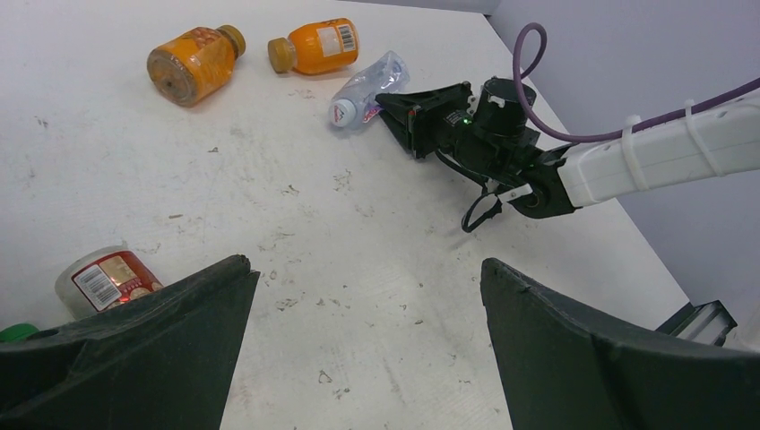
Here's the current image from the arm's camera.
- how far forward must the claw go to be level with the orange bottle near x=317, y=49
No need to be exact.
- Still 0.41m.
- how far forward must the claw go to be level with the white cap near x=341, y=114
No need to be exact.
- Still 0.34m.
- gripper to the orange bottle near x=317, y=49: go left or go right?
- My answer: left.
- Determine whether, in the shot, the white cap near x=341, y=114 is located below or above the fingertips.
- In the shot, the white cap near x=341, y=114 is above the fingertips.
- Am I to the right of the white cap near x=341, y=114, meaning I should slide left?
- Yes
